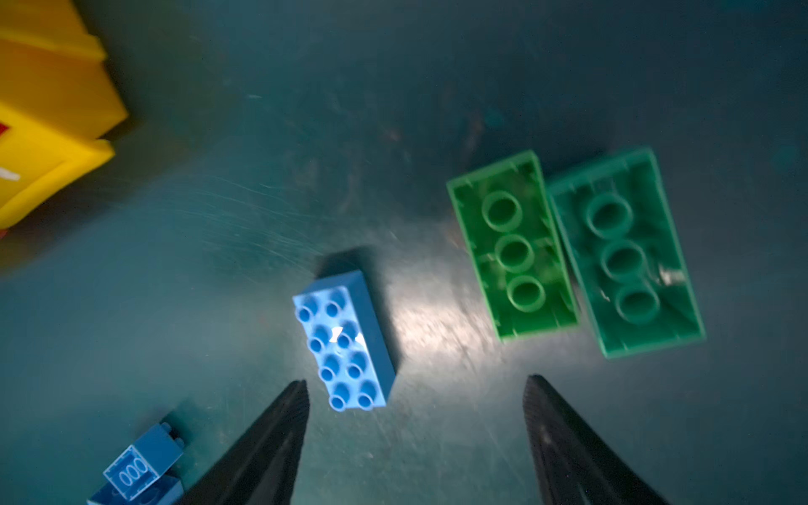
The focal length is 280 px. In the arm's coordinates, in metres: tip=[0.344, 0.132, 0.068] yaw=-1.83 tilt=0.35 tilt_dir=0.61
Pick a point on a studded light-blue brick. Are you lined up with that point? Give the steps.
Studded light-blue brick: pixel (345, 341)
Going straight down, the gripper lands at: (430, 315)
Error right in the image ≈ -0.037 m
Error up in the image ≈ -0.008 m
Image right, in the arm's axes = (cos(yaw), sin(yaw)) = (cos(-1.83), sin(-1.83)) = (-0.256, -0.967)
Image up, in the arm's axes = (-sin(yaw), cos(yaw)) = (0.967, -0.256)
Move = error right × image right + error up × image up = -0.037 × (-0.256, -0.967) + (-0.008) × (0.967, -0.256) = (0.002, 0.038) m
Goal = tip + move = (0.344, 0.132) + (0.002, 0.038) = (0.346, 0.170) m
Distance to move = √(0.002² + 0.038²) = 0.038 m
Lined up (within 0.02 m)? 0.038 ≥ 0.02, so no
